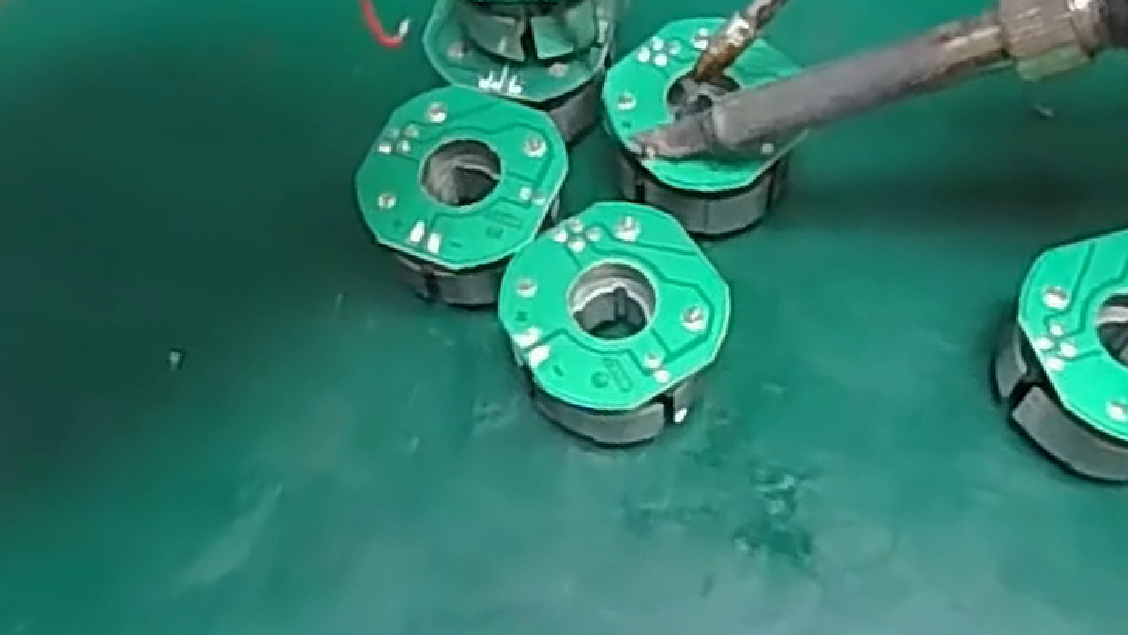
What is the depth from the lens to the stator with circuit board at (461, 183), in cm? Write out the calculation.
Opposite edges: (540, 110), (415, 285)
Actual size across the view: about 3.4 cm
Size in the image = sqrt((540 - 415)^2 + (285 - 110)^2) = 215 px
Focal length: about 1210 px
Distance = focal length * actual size / size in the image = 1210 * 3.4 / 215 = 19.1 cm
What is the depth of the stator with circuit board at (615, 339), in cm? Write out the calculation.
Opposite edges: (614, 201), (614, 446)
Actual size across the view: about 3.7 cm
Size in the image = 446 - 201 = 245 px
Distance = focal length * actual size / size in the image = 1210 * 3.7 / 245 = 18.3 cm
